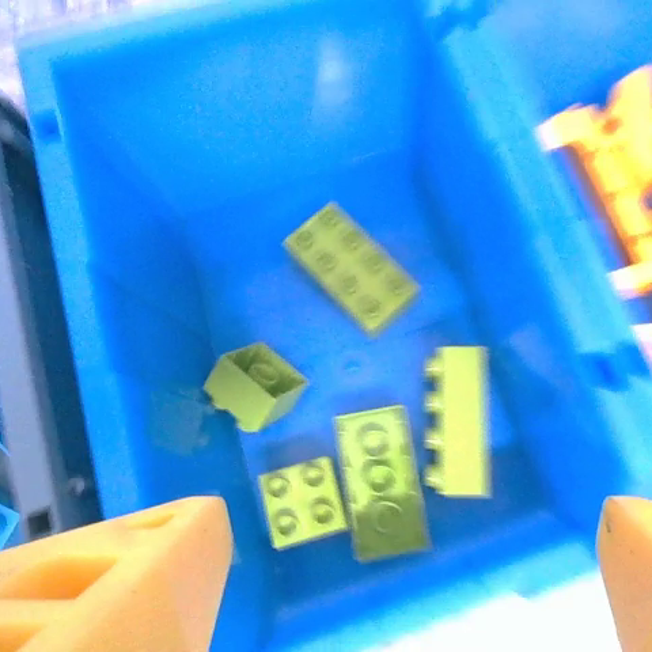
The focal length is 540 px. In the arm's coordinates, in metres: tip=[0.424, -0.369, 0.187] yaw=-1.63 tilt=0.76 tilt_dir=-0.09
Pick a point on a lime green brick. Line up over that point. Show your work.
Lime green brick: pixel (253, 383)
Spot straight below the gripper: (401, 508)
Gap right in the picture ≈ -0.064 m
Gap up in the picture ≈ 0.051 m
Picture right, in the arm's axes = (cos(yaw), sin(yaw)) = (cos(-1.63), sin(-1.63)) = (-0.059, -0.998)
Picture up, in the arm's axes = (-sin(yaw), cos(yaw)) = (0.998, -0.059)
Move = gap right × picture right + gap up × picture up = -0.064 × (-0.059, -0.998) + 0.051 × (0.998, -0.059) = (0.055, 0.061) m
Goal = tip + move = (0.424, -0.369) + (0.055, 0.061) = (0.479, -0.308) m
Distance to move = √(0.055² + 0.061²) = 0.082 m
Lined up before the move (within 0.02 m)? 0.082 ≥ 0.02, so no
